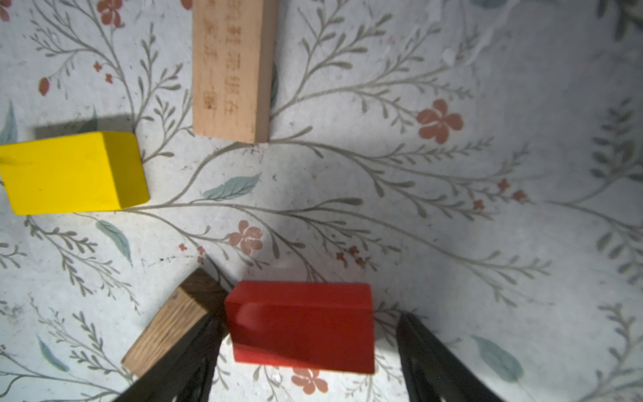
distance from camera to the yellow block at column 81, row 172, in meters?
0.092 m
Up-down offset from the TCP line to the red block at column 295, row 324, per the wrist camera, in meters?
0.007 m up
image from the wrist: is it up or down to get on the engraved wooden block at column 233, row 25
Up
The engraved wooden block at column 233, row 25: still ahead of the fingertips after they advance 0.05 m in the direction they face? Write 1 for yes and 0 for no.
0
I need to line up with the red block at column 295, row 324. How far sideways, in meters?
0.007 m to the left
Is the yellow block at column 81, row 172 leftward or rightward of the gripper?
Left
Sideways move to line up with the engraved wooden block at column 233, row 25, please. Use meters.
0.026 m to the left
